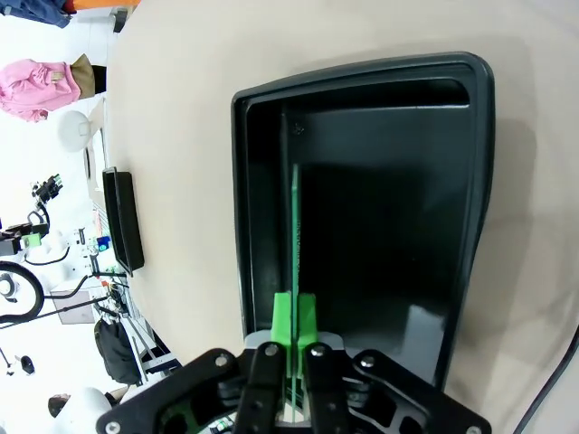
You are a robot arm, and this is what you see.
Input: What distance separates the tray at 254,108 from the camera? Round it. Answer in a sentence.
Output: Measured from the camera, the tray at 254,108 is 0.17 metres away.
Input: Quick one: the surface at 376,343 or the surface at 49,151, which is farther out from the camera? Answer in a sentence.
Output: Of the pair the surface at 49,151 and the surface at 376,343, the one farther out is the surface at 49,151.
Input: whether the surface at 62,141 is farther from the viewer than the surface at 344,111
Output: Yes.
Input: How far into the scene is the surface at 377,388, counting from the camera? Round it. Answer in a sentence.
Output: Seen from the camera, the surface at 377,388 lies at a depth of 0.09 metres.
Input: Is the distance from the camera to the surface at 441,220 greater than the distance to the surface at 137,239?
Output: No.
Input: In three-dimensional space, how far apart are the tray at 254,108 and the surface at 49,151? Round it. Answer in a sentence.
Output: The straight-line distance between the tray at 254,108 and the surface at 49,151 is 2.95 metres.
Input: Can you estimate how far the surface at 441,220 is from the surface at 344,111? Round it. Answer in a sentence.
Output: distance from the surface at 344,111 to the surface at 441,220 is roughly 0.07 metres
